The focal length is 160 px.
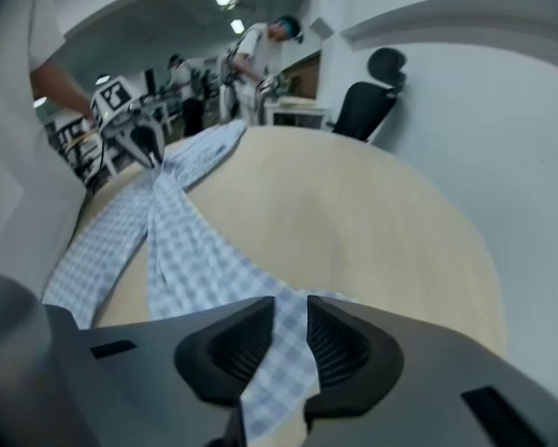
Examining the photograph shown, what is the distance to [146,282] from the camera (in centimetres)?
17.5

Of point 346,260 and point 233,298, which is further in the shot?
point 346,260

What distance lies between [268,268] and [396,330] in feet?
0.519

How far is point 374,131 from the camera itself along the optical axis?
958mm

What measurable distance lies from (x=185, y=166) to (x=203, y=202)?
0.162 meters

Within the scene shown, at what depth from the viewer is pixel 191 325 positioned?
67 millimetres

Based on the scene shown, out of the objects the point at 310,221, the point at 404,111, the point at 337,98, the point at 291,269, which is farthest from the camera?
the point at 337,98

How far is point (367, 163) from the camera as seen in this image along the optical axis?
0.429 m

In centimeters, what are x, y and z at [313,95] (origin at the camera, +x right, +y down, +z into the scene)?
(53.2, -208.5, 217.5)

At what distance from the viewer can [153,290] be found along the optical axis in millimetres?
169

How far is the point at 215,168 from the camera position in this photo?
37.1 cm

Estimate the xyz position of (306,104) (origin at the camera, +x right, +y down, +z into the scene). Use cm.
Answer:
(23.1, -103.5, 120.7)

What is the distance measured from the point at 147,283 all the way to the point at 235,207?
172 mm

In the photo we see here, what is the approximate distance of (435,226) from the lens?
25.3 centimetres

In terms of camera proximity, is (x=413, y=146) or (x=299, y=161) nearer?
(x=299, y=161)

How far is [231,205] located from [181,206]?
0.093 metres

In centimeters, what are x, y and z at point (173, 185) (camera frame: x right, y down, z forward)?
(-22.1, -7.8, 30.7)

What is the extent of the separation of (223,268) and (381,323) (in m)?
0.179

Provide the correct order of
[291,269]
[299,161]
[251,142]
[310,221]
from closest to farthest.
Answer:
[291,269], [310,221], [299,161], [251,142]

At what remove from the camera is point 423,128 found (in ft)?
1.880

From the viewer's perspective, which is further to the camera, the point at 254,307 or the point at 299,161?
the point at 299,161

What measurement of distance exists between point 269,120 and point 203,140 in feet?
3.258

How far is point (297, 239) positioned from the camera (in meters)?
0.231
